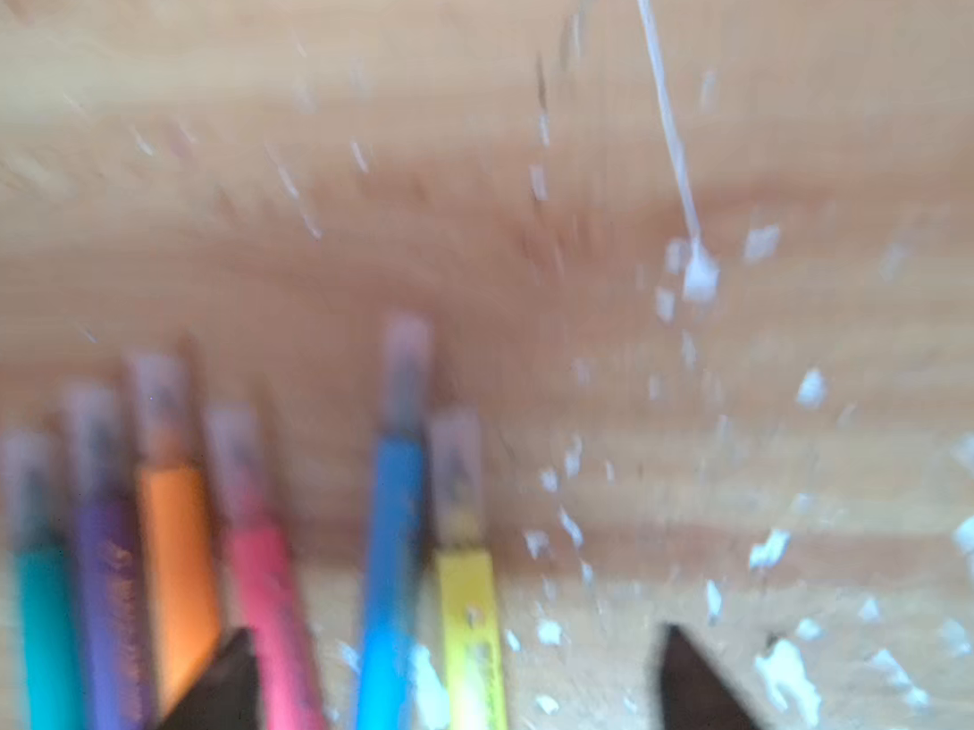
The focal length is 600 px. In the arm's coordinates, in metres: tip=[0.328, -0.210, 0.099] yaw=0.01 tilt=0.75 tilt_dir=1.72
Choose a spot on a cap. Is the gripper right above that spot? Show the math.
Cap: pixel (406, 365)
Going straight down, the gripper lands at: (478, 589)
Gap right in the picture ~ -0.022 m
Gap up in the picture ~ 0.061 m
Picture right, in the arm's axes = (cos(yaw), sin(yaw)) = (cos(0.01), sin(0.01)) = (1.000, 0.010)
Picture up, in the arm's axes = (-sin(yaw), cos(yaw)) = (-0.010, 1.000)
Move = gap right * picture right + gap up * picture up = -0.022 * (1.000, 0.010) + 0.061 * (-0.010, 1.000) = (-0.023, 0.061) m
Goal = tip + move = (0.328, -0.210) + (-0.023, 0.061) = (0.305, -0.149) m
Distance to move = sqrt((-0.023)**2 + 0.061**2) = 0.065 m
Lined up (within 0.02 m)? 0.065 >= 0.02, so no
